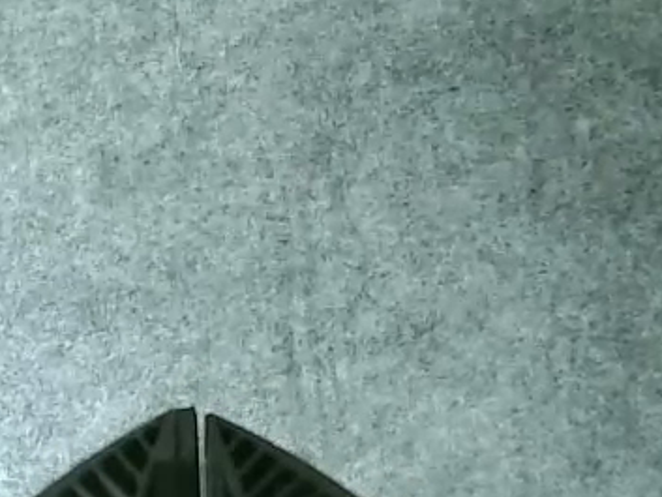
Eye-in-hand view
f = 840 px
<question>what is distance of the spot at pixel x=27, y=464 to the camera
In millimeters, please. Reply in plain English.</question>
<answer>The camera is 280 mm from the spot at pixel x=27, y=464.</answer>
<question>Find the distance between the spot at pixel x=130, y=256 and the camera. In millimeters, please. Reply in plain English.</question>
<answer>Maybe 275 mm.</answer>
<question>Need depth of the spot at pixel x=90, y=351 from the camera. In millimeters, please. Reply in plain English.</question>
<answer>277 mm or so.</answer>
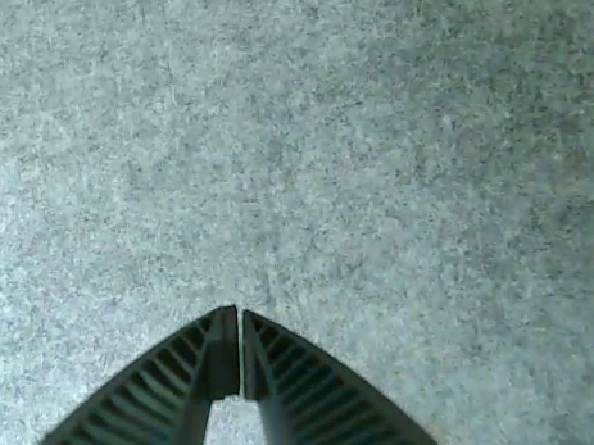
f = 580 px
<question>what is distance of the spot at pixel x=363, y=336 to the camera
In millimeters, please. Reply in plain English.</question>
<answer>The camera is 269 mm from the spot at pixel x=363, y=336.</answer>
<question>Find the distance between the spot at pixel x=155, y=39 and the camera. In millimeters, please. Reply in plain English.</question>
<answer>Maybe 274 mm.</answer>
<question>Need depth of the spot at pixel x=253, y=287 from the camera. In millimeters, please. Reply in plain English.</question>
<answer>275 mm or so.</answer>
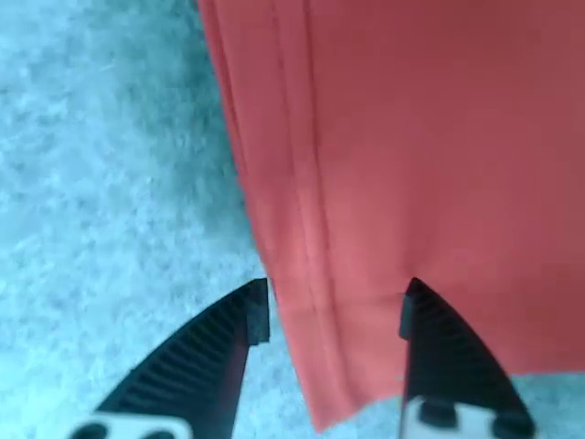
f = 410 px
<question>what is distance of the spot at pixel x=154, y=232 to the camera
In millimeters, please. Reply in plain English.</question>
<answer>The camera is 124 mm from the spot at pixel x=154, y=232.</answer>
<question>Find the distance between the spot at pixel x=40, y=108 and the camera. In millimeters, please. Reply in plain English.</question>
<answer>Maybe 104 mm.</answer>
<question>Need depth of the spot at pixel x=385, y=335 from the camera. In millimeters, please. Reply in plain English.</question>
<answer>146 mm or so.</answer>
